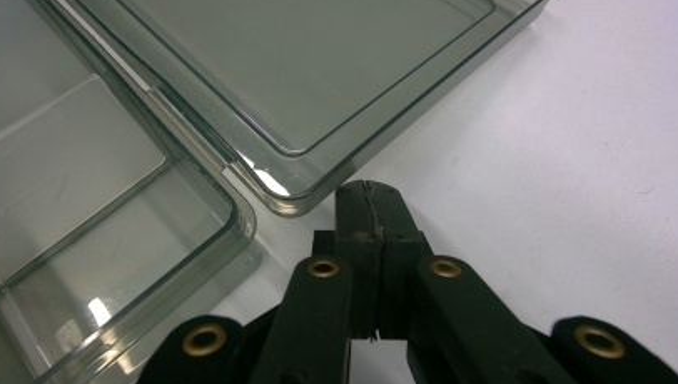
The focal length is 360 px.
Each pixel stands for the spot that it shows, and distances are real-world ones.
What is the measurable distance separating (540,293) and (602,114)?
0.237 feet

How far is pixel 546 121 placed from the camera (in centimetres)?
13.1

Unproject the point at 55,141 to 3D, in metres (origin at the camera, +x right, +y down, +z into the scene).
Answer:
(-0.067, -0.012, 0.085)

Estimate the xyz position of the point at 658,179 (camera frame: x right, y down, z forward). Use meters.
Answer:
(0.107, -0.004, 0.122)

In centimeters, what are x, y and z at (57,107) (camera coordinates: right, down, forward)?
(-6.3, -1.9, 7.9)

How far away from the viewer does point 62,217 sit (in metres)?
0.10

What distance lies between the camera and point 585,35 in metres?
0.15

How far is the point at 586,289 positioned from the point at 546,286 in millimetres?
12

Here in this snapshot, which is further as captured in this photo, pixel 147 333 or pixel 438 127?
pixel 438 127

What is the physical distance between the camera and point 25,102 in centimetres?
12.0

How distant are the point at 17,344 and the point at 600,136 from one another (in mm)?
194

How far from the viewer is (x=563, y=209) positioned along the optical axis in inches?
4.63

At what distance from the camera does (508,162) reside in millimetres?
124

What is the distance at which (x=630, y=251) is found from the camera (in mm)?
112

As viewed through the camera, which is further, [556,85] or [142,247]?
[556,85]

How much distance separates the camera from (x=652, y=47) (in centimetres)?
14.4

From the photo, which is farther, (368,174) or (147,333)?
(368,174)

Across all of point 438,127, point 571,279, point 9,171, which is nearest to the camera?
point 9,171

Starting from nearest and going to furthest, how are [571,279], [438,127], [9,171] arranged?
[9,171]
[571,279]
[438,127]

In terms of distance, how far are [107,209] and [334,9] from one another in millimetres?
116

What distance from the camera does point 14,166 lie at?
81mm

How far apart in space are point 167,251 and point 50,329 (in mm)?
37

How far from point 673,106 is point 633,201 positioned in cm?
4.5
